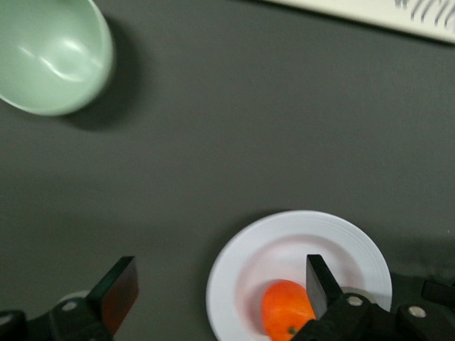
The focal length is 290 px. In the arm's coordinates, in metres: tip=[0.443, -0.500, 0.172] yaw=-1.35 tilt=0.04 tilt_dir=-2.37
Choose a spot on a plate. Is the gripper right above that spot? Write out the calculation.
Plate: pixel (267, 251)
Where the gripper would land: (229, 196)
Gap right in the image ~ 0.044 m
Gap up in the image ~ -0.067 m
Image right, in the arm's axes = (cos(yaw), sin(yaw)) = (cos(-1.35), sin(-1.35)) = (0.219, -0.976)
Image up, in the arm's axes = (-sin(yaw), cos(yaw)) = (0.976, 0.219)
Move = gap right * image right + gap up * image up = 0.044 * (0.219, -0.976) + (-0.067) * (0.976, 0.219) = (-0.056, -0.058) m
Goal = tip + move = (0.443, -0.500) + (-0.056, -0.058) = (0.387, -0.558) m
Length of the move = sqrt((-0.056)**2 + (-0.058)**2) = 0.081 m
Lined up (within 0.02 m)? 0.081 >= 0.02, so no
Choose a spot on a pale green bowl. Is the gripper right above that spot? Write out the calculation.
Pale green bowl: pixel (57, 53)
Where the gripper would land: (229, 196)
Gap right in the image ~ -0.191 m
Gap up in the image ~ 0.172 m
Image right, in the arm's axes = (cos(yaw), sin(yaw)) = (cos(-1.35), sin(-1.35)) = (0.219, -0.976)
Image up, in the arm's axes = (-sin(yaw), cos(yaw)) = (0.976, 0.219)
Move = gap right * image right + gap up * image up = -0.191 * (0.219, -0.976) + 0.172 * (0.976, 0.219) = (0.126, 0.224) m
Goal = tip + move = (0.443, -0.500) + (0.126, 0.224) = (0.569, -0.276) m
Length of the move = sqrt(0.126**2 + 0.224**2) = 0.257 m
Lined up (within 0.02 m)? 0.257 >= 0.02, so no
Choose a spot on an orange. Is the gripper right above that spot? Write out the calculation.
Orange: pixel (286, 309)
Where the gripper would land: (229, 196)
Gap right in the image ~ 0.059 m
Gap up in the image ~ -0.112 m
Image right, in the arm's axes = (cos(yaw), sin(yaw)) = (cos(-1.35), sin(-1.35)) = (0.219, -0.976)
Image up, in the arm's axes = (-sin(yaw), cos(yaw)) = (0.976, 0.219)
Move = gap right * image right + gap up * image up = 0.059 * (0.219, -0.976) + (-0.112) * (0.976, 0.219) = (-0.096, -0.082) m
Goal = tip + move = (0.443, -0.500) + (-0.096, -0.082) = (0.347, -0.582) m
Length of the move = sqrt((-0.096)**2 + (-0.082)**2) = 0.126 m
Lined up (within 0.02 m)? 0.126 >= 0.02, so no
